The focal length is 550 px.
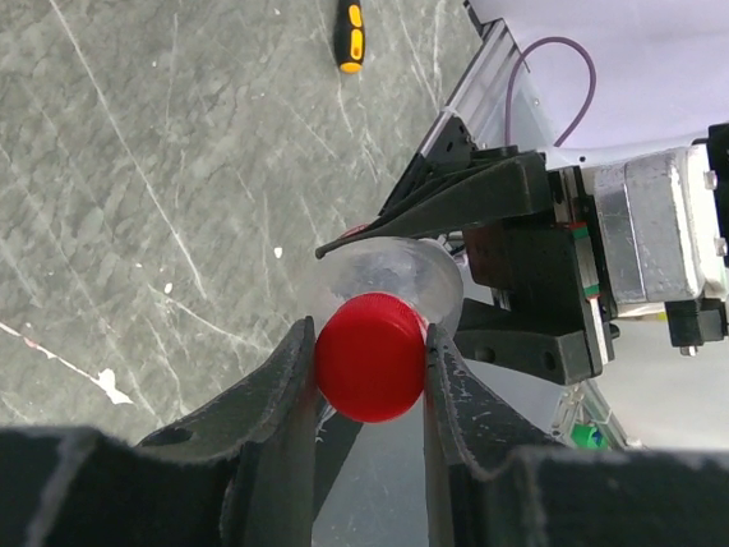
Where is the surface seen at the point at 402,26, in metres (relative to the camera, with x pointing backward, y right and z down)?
(-0.622, 0.044, -0.281)

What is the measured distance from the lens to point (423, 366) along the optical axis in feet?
0.42

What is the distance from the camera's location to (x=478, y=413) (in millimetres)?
85

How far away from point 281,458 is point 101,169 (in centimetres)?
38.7

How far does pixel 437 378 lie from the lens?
0.334ft

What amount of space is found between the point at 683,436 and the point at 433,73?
203.6 centimetres

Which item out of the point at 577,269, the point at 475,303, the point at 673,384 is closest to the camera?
the point at 577,269

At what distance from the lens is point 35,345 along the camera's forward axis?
382 millimetres

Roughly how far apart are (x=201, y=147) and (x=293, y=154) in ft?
0.30

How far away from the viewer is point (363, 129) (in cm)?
58.4

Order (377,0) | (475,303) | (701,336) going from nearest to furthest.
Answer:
(701,336) → (475,303) → (377,0)

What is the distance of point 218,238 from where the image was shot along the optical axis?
1.553 feet

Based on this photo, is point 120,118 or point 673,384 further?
point 673,384

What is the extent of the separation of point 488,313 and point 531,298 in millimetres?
24

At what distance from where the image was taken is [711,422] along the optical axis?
1901 millimetres

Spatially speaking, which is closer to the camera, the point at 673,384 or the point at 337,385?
the point at 337,385

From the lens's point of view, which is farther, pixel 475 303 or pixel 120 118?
pixel 120 118

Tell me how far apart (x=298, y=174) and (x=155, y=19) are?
0.558 feet

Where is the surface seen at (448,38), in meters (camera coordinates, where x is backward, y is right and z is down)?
(-0.679, 0.106, -0.292)

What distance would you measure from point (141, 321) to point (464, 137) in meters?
0.44

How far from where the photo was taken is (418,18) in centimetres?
64.0

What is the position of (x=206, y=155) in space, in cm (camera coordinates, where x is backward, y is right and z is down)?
(-46.3, -13.0, -9.7)

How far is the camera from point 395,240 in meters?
0.23
